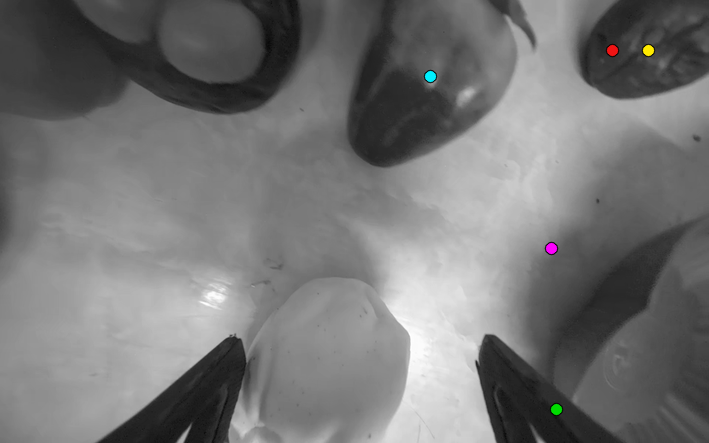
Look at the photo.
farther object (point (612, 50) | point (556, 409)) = point (612, 50)
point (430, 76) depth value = 8.6 cm
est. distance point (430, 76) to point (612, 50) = 11.4 cm
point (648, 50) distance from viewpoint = 11.6 cm
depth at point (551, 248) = 16.2 cm
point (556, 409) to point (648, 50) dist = 15.6 cm
